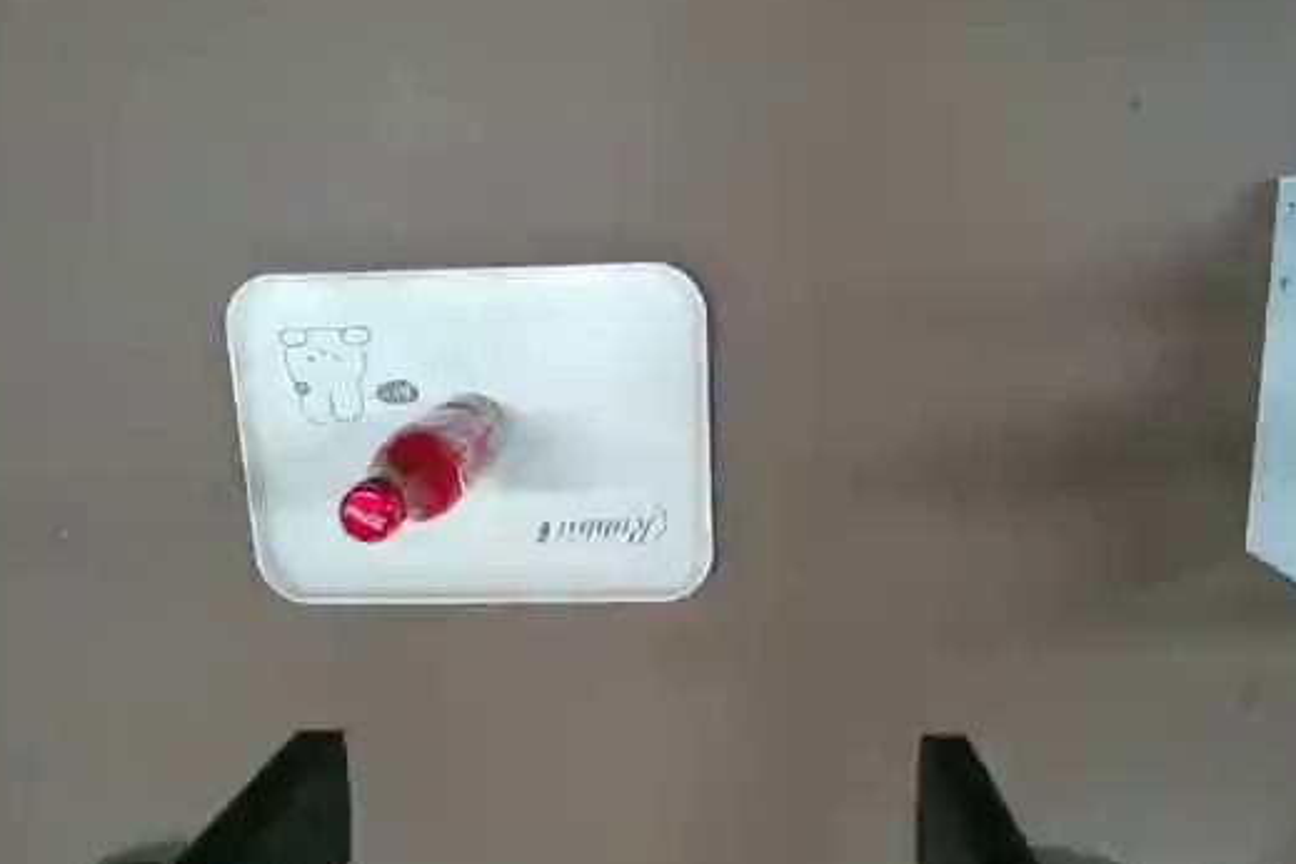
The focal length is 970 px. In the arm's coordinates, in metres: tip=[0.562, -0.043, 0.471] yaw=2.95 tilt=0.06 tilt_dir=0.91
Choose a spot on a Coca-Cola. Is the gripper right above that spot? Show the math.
Coca-Cola: pixel (418, 473)
Going straight down, the gripper lands at: (711, 380)
Offset right in the image ≈ -0.146 m
Offset up in the image ≈ -0.029 m
Image right, in the arm's axes = (cos(yaw), sin(yaw)) = (cos(2.95), sin(2.95)) = (-0.982, 0.190)
Image up, in the arm's axes = (-sin(yaw), cos(yaw)) = (-0.190, -0.982)
Move = offset right × image right + offset up × image up = -0.146 × (-0.982, 0.190) + (-0.029) × (-0.190, -0.982) = (0.149, 0.001) m
New position = tip + move = (0.562, -0.043) + (0.149, 0.001) = (0.711, -0.042) m
Distance to move = √(0.149² + 0.001²) = 0.149 m
Lined up (within 0.02 m)? 0.149 ≥ 0.02, so no
